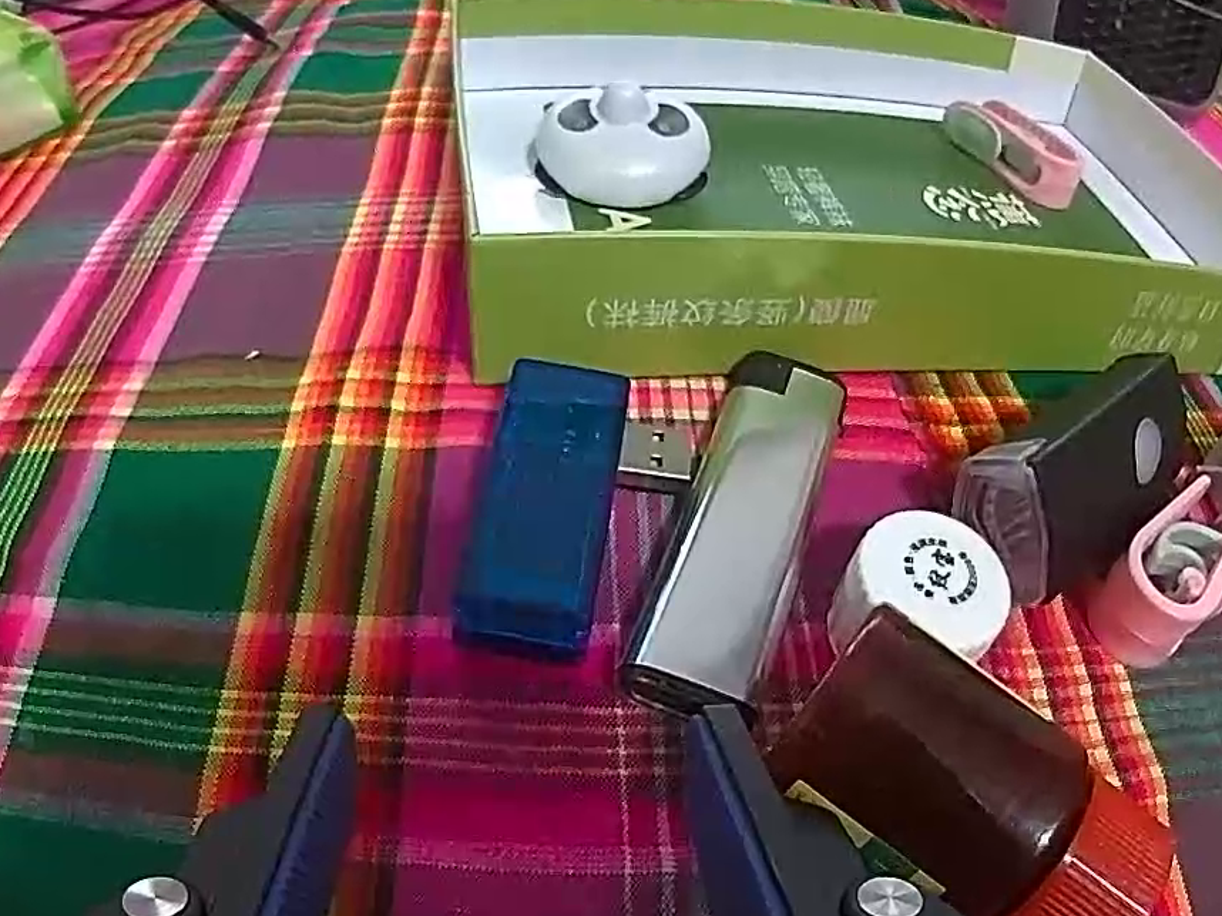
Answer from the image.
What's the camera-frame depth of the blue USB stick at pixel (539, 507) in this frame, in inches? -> 5.4 in.
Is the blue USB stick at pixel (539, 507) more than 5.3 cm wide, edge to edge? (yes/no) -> No.
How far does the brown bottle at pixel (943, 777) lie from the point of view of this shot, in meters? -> 0.090 m.
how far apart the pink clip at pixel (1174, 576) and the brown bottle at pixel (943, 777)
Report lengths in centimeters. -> 8.7 cm.
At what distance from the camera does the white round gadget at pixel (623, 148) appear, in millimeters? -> 206 mm.
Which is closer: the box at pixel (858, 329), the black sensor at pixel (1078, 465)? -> The black sensor.
